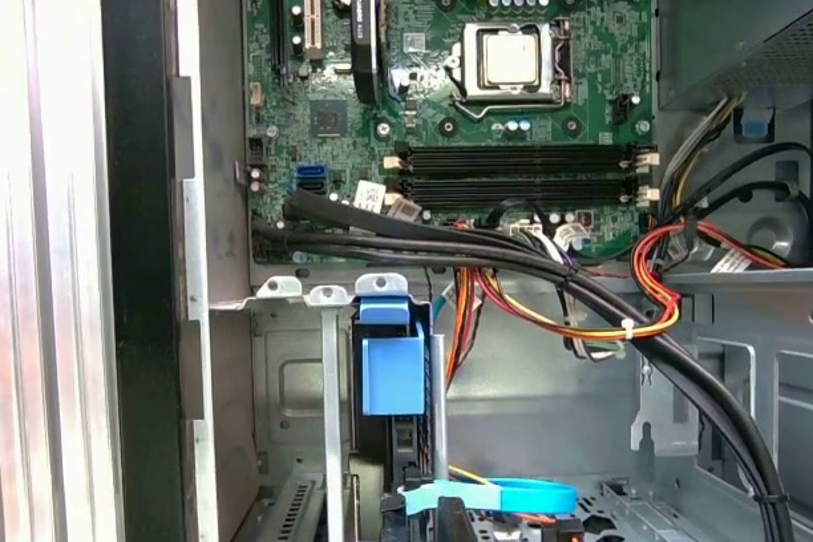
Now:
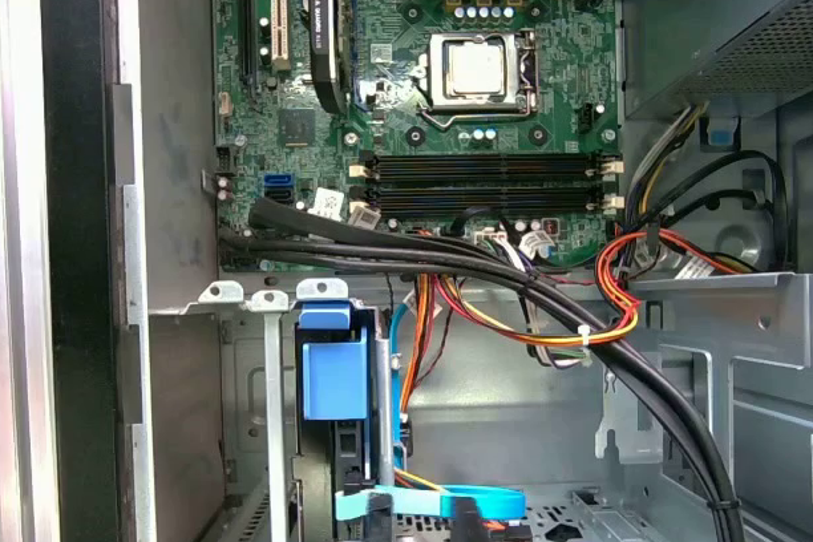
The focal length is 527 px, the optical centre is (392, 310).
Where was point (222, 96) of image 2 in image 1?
[253, 86]
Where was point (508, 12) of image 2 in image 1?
[543, 0]
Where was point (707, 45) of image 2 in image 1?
[754, 35]
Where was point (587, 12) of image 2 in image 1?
[623, 0]
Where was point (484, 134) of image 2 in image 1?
[518, 125]
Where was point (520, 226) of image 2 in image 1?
[554, 218]
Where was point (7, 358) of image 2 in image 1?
[37, 350]
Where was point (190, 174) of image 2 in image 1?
[224, 166]
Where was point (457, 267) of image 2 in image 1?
[499, 261]
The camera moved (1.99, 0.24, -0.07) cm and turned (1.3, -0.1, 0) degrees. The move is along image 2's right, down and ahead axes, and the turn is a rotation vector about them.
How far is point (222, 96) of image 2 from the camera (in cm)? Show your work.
Match in image 1: (253, 86)
Lens distortion: small
Corrected for the turn = (253, 86) rotated by (-1.3, 0.1, 0) degrees = (255, 100)
Disparity in x = 255 − 222 = 33 px
Pixels from centre = 255 − 392 = -137 px
Depth = (focal length × move right − pixels from centre × move ahead) ÷ disparity = (527 × 1.99 − (-137) × (-0.07)) ÷ 33 = (1048.73 − 9.59) ÷ 33 = 1039.14 ÷ 33 = 31.5 cm
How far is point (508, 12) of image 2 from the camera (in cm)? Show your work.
Match in image 1: (543, 0)
Lens distortion: small
Corrected for the turn = (543, 0) rotated by (-1.3, 0.1, 0) degrees = (542, 16)
Disparity in x = 542 − 508 = 34 px
Pixels from centre = 542 − 392 = 150 px
Depth = (focal length × move right − pixels from centre × move ahead) ÷ disparity = (527 × 1.99 − 150 × (-0.07)) ÷ 34 = (1048.73 − (-10.5)) ÷ 34 = 1059.23 ÷ 34 = 31.2 cm
